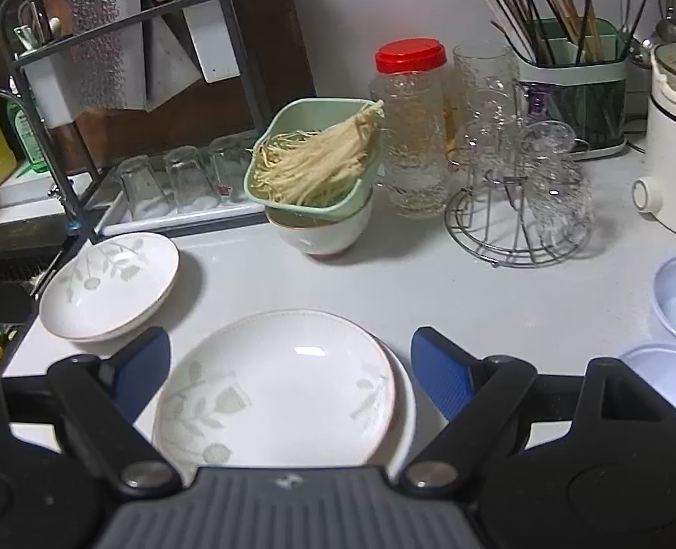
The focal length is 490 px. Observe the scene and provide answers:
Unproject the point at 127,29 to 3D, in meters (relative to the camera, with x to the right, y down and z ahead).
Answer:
(-0.226, -0.264, 0.440)

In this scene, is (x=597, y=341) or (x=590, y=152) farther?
(x=590, y=152)

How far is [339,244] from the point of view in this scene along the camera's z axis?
1.615 ft

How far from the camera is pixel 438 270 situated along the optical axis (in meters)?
0.483

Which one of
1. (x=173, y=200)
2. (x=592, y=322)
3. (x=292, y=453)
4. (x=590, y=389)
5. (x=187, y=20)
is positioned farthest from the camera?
(x=173, y=200)

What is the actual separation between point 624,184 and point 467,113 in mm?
237

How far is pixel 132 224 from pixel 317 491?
2.049 feet

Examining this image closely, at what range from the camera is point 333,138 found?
0.434 meters

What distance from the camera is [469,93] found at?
49.0 cm

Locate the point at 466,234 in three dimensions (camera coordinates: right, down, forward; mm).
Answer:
(139, -41, 508)

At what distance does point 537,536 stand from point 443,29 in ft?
2.122

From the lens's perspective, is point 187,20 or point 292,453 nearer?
point 292,453

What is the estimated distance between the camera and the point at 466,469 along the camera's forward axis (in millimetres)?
62

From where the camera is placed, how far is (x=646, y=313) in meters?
0.383

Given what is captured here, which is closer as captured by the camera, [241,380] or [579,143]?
[241,380]

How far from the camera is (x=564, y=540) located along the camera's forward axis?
0.046 meters

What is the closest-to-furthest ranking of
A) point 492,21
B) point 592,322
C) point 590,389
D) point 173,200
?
1. point 590,389
2. point 592,322
3. point 492,21
4. point 173,200

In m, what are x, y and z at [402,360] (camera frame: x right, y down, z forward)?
(0.055, 0.073, 0.408)

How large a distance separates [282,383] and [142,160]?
0.407 metres

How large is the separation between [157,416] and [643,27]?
75.2 centimetres

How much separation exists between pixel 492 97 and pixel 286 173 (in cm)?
23.5

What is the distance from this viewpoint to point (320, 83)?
2.069 feet

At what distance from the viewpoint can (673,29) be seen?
44.6 cm
